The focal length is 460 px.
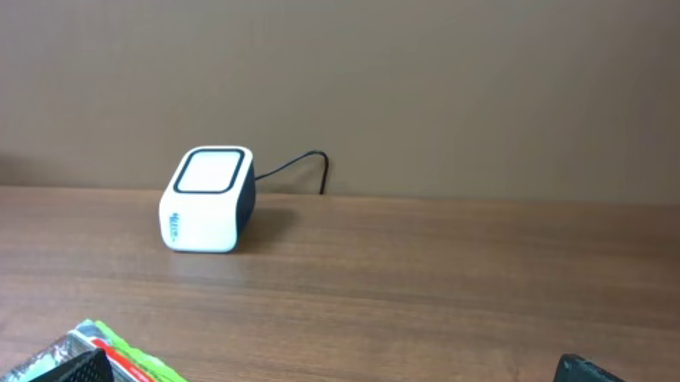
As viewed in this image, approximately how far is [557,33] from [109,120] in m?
0.599

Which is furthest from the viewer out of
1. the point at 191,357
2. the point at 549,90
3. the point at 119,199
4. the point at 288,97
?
the point at 119,199

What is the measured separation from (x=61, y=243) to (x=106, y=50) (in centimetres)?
26.5

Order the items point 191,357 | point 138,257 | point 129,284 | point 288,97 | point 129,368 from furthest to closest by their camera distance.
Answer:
point 288,97 > point 138,257 > point 129,284 > point 191,357 > point 129,368

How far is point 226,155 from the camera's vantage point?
553 mm

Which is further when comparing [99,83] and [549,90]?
[99,83]

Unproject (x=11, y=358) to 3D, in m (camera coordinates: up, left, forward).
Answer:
(-0.138, 0.269, 0.362)

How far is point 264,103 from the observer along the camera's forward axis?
610 millimetres

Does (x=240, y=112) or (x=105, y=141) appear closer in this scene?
(x=240, y=112)

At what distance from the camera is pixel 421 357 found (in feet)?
1.152

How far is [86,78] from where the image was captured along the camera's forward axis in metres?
0.636

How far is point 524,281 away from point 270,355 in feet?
0.824

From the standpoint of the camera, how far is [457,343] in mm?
365

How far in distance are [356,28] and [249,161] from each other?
203 mm

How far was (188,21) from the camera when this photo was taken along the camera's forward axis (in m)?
0.582

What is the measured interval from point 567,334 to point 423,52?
1.135ft

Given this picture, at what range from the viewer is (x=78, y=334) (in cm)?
34.5

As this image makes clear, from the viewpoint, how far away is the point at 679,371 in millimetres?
332

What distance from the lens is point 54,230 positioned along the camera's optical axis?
57.3 cm

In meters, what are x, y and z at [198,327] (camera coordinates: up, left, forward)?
(-0.119, 0.124, 0.392)

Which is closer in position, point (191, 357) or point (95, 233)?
point (191, 357)

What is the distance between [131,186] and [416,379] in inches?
21.53

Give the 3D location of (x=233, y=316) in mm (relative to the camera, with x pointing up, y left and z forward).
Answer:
(-113, 96, 405)
